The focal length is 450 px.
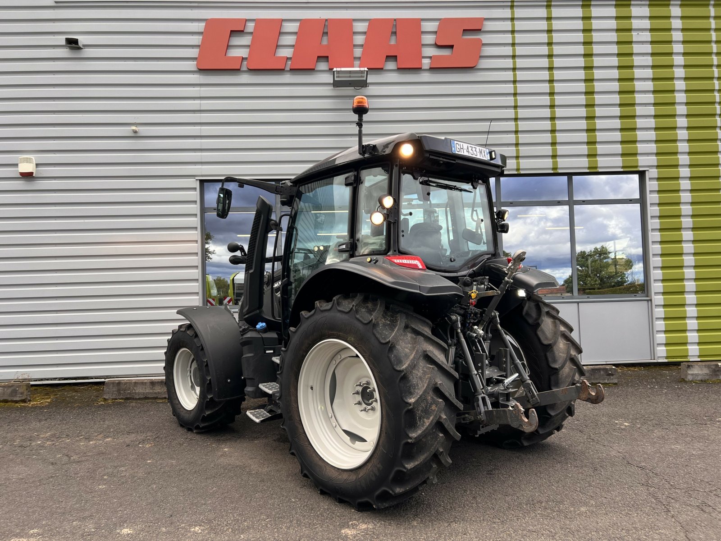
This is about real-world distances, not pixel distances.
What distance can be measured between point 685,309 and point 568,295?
157cm

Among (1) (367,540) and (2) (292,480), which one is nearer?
(1) (367,540)

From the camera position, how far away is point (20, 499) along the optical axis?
2.84m

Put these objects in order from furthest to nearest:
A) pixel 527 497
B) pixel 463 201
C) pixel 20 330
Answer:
pixel 20 330, pixel 463 201, pixel 527 497

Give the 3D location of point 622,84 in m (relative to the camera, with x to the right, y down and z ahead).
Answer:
(3.69, -2.62, 6.36)

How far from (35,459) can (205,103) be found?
15.0 ft

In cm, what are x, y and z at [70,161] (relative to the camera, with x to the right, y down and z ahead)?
(-384, -145, 596)

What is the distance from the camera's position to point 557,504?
2619mm

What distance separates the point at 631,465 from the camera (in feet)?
10.4

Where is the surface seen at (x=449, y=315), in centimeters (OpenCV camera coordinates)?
(56, 29, 286)

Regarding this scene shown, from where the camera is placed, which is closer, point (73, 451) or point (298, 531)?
point (298, 531)

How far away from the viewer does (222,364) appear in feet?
12.7

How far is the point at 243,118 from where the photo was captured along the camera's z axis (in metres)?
6.13

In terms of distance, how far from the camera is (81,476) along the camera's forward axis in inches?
125

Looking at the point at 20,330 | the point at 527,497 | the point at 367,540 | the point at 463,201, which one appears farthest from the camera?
the point at 20,330

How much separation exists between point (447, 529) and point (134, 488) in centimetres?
204

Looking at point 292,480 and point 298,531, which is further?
point 292,480

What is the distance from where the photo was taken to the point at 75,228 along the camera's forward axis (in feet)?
19.5

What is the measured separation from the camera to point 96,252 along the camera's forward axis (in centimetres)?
596

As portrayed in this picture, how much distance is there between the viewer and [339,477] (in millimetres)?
2662

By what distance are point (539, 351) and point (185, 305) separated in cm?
455

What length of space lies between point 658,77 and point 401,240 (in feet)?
19.1

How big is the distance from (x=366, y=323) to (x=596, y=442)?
94.8 inches
